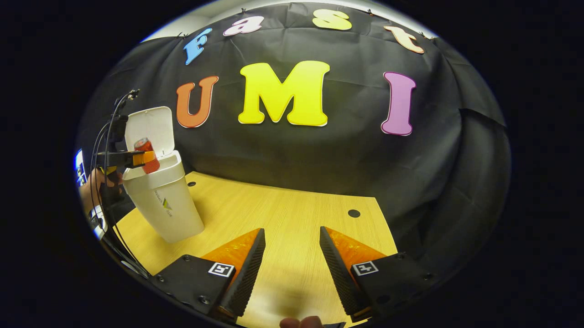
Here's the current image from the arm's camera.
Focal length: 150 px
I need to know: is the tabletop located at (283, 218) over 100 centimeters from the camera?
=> nope
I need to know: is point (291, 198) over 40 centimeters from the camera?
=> yep
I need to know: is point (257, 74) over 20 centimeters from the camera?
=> yep
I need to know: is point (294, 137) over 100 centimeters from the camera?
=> nope
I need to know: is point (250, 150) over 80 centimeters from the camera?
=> nope
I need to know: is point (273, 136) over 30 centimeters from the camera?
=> yep
